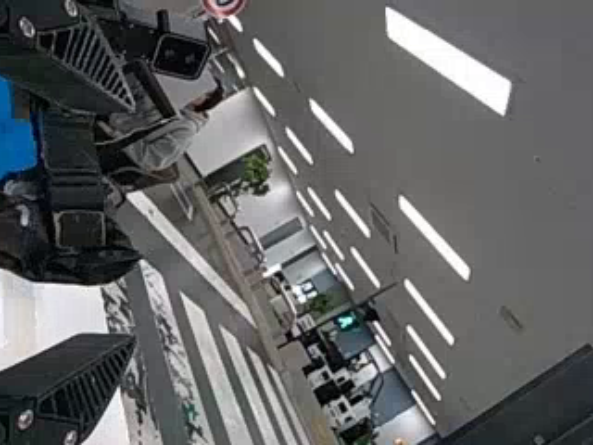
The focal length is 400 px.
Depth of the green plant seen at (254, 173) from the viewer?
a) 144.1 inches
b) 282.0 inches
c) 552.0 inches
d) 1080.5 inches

b

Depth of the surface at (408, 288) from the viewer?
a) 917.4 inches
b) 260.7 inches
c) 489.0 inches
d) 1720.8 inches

b

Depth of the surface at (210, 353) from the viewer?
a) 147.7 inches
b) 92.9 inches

a

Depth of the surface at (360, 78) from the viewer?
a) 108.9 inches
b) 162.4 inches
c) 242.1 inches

b

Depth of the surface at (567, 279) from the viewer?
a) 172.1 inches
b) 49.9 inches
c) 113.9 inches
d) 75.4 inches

c

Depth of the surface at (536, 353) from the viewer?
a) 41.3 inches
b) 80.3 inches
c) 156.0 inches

c

